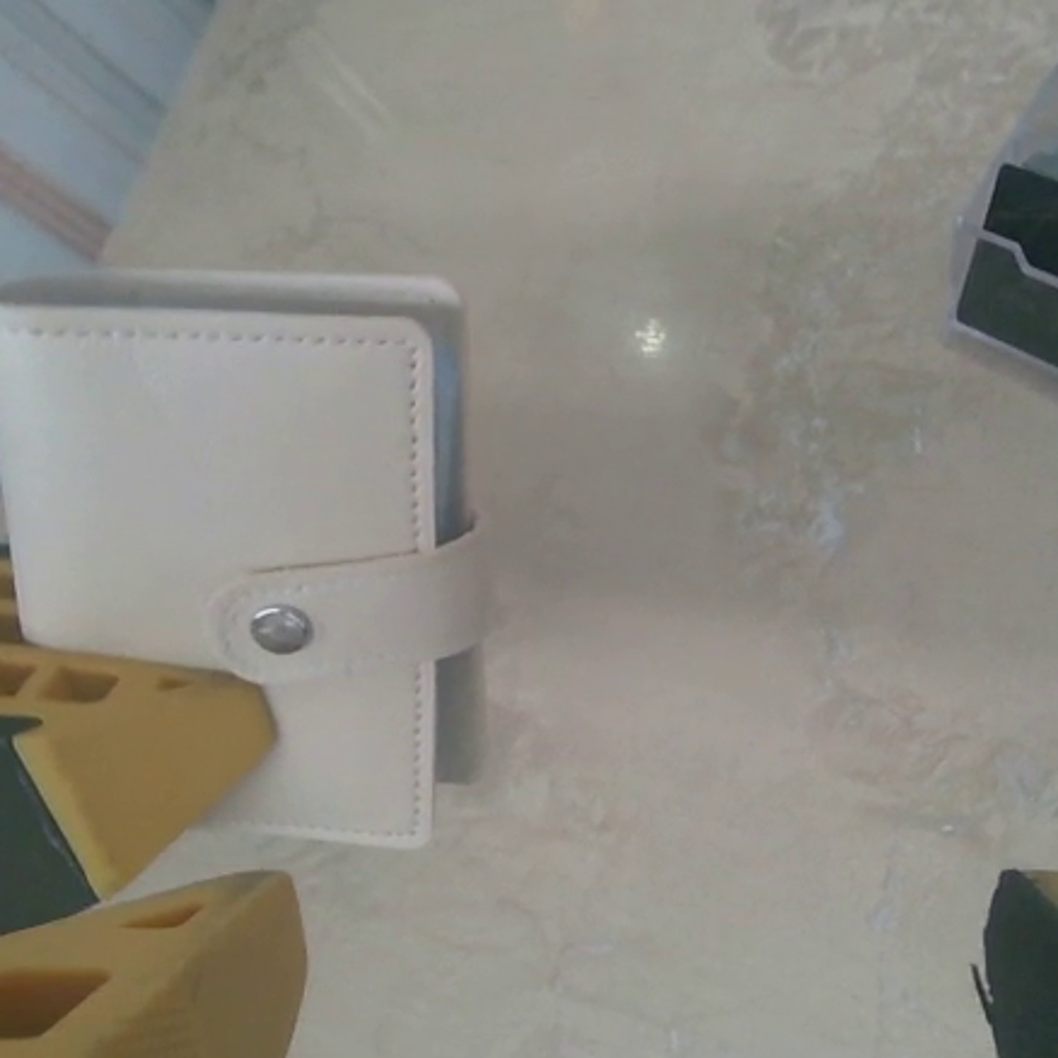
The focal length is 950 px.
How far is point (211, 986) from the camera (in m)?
0.077
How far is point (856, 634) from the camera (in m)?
0.323
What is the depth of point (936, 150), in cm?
37.3
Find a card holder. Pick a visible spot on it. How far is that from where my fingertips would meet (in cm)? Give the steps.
Where the fingertips would meet: pixel (648, 917), depth ≈ 9.4 cm
Card holder: pixel (221, 440), depth ≈ 15.0 cm
Forward = object depth − fingertip depth = 15.0 − 9.4 = 5.6 cm
Right of the fingertips ≈ -6.7 cm
Down from the fingertips ≈ -5.5 cm
Straight-line distance = √(forward² + right² + down²) = √(5.6² + (-6.7)² + (-5.5)²) = 10.3 cm
